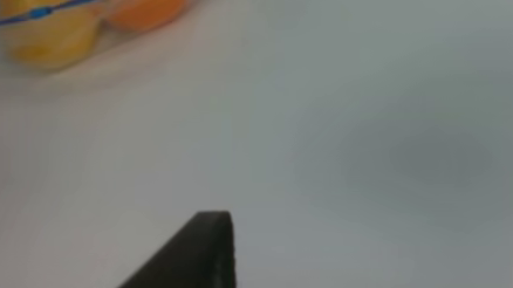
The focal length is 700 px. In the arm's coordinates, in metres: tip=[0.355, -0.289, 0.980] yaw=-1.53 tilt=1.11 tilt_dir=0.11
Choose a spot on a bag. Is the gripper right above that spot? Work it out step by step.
Bag: at (97, 1)
Going straight down, the gripper lands: below the image
Offset right in the image ≈ -0.215 m
Offset up in the image ≈ 0.314 m
Image right, in the arm's axes = (cos(yaw), sin(yaw)) = (cos(-1.53), sin(-1.53)) = (0.041, -0.999)
Image up, in the arm's axes = (-sin(yaw), cos(yaw)) = (0.999, 0.041)
Move = offset right · image right + offset up · image up = -0.215 · (0.041, -0.999) + 0.314 · (0.999, 0.041) = (0.305, 0.228) m
Target = tip + move = (0.355, -0.289) + (0.305, 0.228) = (0.660, -0.061) m
Distance to move = √(0.305² + 0.228²) = 0.381 m
Lined up (within 0.02 m)? 0.381 ≥ 0.02, so no
